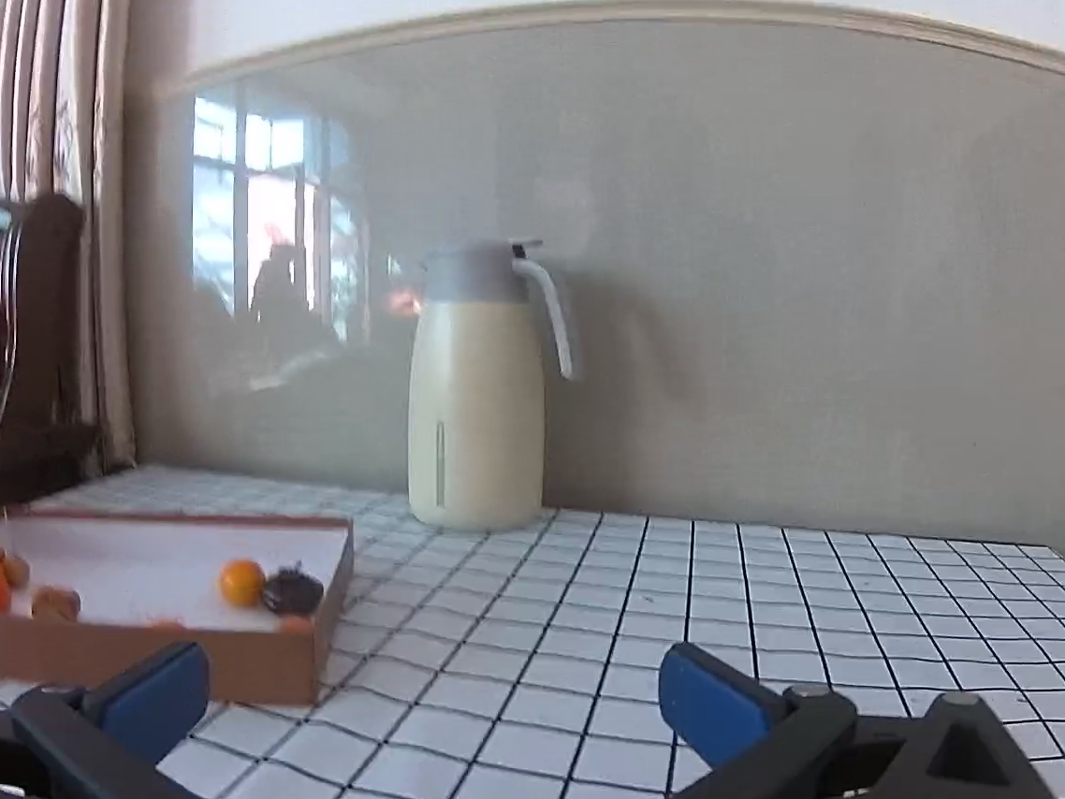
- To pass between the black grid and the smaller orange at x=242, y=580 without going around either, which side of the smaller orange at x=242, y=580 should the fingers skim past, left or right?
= right
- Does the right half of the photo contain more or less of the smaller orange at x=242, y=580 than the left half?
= less
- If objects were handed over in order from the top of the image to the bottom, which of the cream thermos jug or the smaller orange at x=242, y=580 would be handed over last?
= the smaller orange
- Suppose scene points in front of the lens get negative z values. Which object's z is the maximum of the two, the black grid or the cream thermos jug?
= the black grid
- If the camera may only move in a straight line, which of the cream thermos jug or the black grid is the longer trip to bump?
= the cream thermos jug
